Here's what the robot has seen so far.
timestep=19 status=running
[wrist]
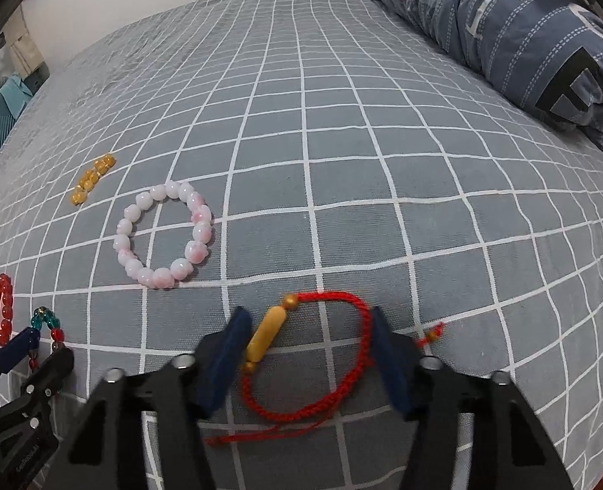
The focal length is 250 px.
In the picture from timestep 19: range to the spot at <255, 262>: 5.0 inches
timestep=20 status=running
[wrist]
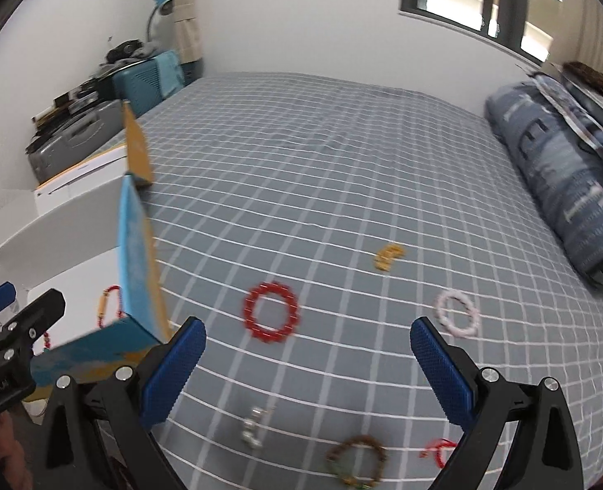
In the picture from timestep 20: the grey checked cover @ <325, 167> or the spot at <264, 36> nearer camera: The grey checked cover @ <325, 167>
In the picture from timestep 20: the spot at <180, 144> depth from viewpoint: 24.5 inches
